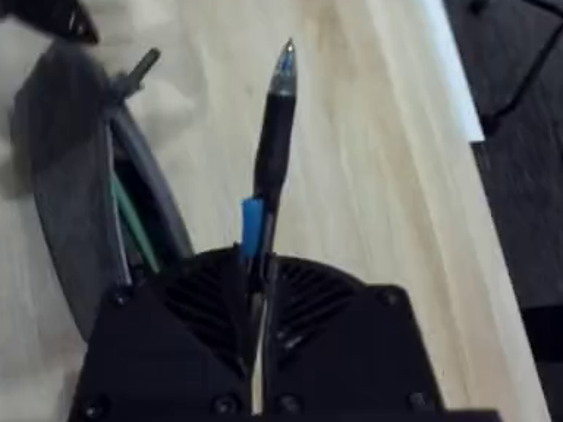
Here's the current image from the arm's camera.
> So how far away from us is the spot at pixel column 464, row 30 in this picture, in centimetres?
207.8 centimetres.
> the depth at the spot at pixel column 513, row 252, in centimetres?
189.4 centimetres.
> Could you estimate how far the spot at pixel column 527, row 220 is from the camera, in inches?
77.5 inches.
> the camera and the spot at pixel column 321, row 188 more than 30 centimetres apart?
Yes.
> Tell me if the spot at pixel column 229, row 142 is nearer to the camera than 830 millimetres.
Yes.
